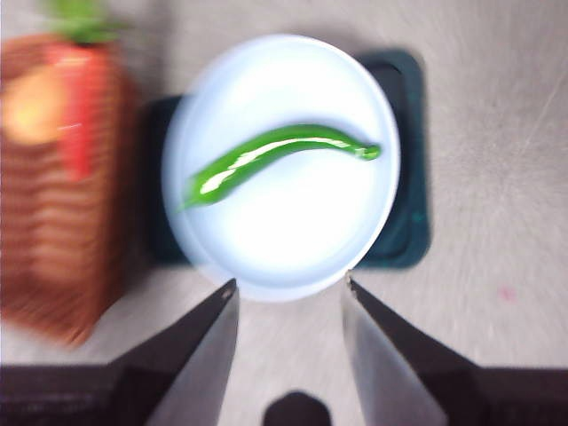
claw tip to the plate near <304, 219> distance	19 cm
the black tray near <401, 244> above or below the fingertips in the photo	above
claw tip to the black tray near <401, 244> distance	18 cm
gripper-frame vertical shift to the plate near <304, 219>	5 cm down
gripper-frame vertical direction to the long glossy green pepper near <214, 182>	down
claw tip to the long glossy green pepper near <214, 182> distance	21 cm
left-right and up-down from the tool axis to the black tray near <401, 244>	8 cm right / 5 cm down
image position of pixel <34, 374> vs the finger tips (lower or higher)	lower
